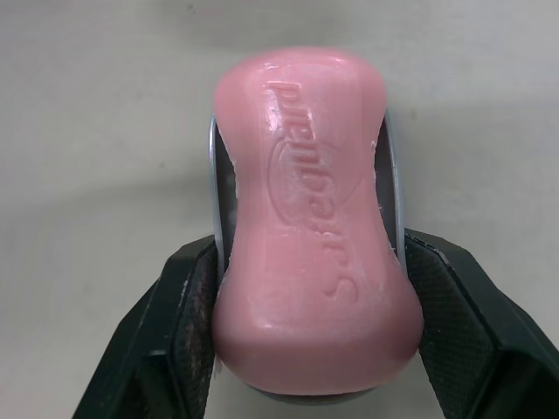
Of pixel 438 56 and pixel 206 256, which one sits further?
pixel 438 56

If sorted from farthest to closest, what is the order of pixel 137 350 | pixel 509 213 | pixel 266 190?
pixel 509 213
pixel 266 190
pixel 137 350

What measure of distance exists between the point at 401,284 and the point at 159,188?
8.9 centimetres

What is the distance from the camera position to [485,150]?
0.13m

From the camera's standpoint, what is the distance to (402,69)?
13.6 cm

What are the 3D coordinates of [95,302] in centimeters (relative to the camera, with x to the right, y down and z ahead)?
(-6.3, 3.1, 11.4)

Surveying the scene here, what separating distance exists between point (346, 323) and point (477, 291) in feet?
0.08

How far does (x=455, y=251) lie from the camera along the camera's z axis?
0.08 m

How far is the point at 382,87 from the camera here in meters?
0.10

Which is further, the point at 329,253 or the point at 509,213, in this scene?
the point at 509,213

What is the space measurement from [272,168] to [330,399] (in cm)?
5.4

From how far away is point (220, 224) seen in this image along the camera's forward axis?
9.5 cm

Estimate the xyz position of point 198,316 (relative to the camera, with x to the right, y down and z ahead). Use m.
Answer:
(-0.018, 0.023, 0.074)

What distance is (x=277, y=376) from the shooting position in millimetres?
70

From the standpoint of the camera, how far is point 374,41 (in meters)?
0.14

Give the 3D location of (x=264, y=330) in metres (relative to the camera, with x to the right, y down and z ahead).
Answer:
(-0.004, 0.024, 0.070)

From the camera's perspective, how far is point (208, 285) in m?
0.08

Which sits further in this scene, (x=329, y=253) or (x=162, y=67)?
(x=162, y=67)

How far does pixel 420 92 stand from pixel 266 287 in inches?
4.13

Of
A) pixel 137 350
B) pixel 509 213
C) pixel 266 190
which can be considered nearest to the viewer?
pixel 137 350

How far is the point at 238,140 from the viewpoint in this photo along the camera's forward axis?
0.284 feet

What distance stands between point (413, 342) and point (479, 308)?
0.02 metres
